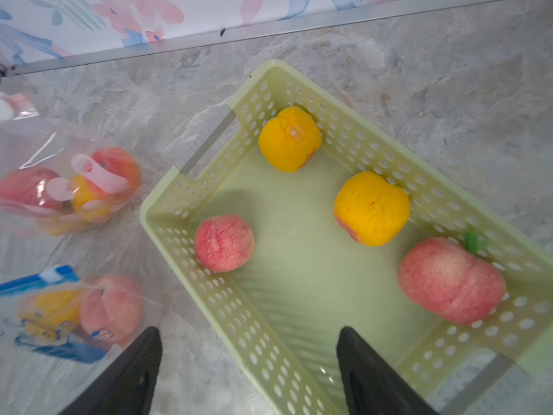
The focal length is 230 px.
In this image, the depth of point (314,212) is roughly 11.6 inches.
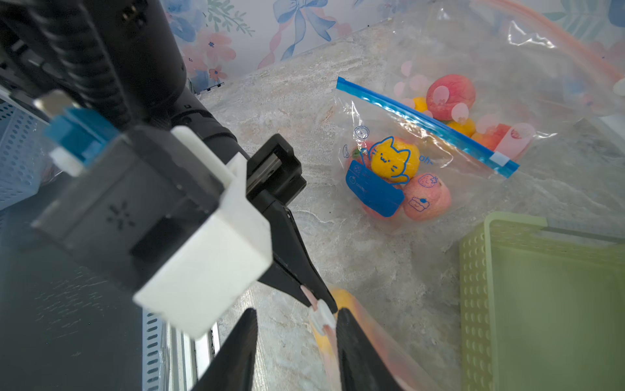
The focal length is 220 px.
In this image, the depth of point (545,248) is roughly 12.2 inches.
